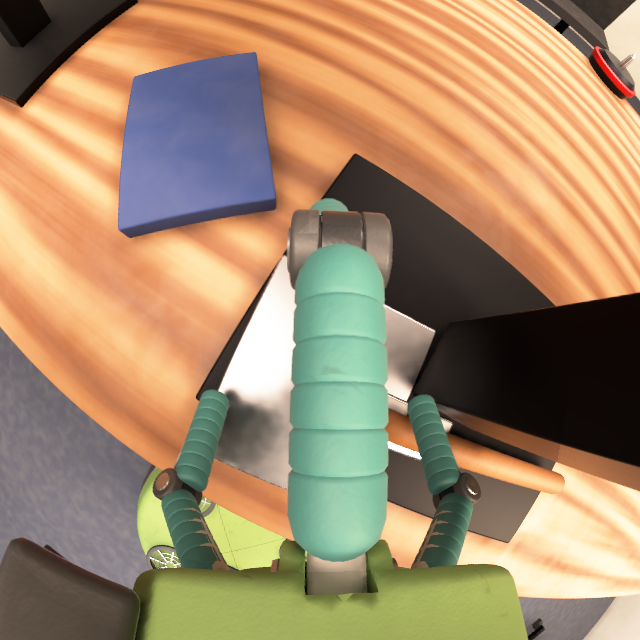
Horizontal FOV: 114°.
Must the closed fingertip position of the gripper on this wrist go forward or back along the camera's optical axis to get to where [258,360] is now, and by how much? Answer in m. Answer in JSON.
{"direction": "forward", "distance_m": 0.037}

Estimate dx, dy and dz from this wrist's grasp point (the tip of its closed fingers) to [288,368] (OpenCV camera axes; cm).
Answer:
(-1.7, 1.1, 3.9)

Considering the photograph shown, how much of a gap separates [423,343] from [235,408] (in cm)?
11.2

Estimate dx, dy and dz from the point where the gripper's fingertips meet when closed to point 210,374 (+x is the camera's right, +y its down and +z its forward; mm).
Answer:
(-60, 15, 36)

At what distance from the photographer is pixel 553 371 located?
8.5 centimetres

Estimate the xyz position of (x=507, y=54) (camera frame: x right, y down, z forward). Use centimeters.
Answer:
(22.7, -32.1, 24.5)

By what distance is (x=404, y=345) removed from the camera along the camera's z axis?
0.583ft

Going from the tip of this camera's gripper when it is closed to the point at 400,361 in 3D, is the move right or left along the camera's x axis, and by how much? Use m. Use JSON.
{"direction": "right", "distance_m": 0.045}

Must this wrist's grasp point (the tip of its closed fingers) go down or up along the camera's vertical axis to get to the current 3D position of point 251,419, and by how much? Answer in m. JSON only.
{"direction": "down", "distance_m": 0.038}

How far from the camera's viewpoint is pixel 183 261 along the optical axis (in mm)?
183

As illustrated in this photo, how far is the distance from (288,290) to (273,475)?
0.10 metres

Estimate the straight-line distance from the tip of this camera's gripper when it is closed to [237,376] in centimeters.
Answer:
5.8

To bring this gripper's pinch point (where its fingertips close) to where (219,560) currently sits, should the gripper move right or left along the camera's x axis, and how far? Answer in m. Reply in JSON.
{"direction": "left", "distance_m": 0.030}

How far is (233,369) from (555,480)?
22.3 cm

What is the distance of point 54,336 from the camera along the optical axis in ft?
0.55

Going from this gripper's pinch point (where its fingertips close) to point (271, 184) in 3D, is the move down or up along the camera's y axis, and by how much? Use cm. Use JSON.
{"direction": "up", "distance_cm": 9.5}

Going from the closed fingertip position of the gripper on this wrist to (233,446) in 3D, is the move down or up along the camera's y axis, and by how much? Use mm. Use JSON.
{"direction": "down", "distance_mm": 54}

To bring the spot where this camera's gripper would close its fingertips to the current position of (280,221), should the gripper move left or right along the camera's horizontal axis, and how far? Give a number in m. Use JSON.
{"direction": "left", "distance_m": 0.025}

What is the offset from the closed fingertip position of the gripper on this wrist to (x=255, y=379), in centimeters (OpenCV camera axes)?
(-3.5, 1.7, 3.6)

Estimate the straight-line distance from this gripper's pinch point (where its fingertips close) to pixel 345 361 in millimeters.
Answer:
91
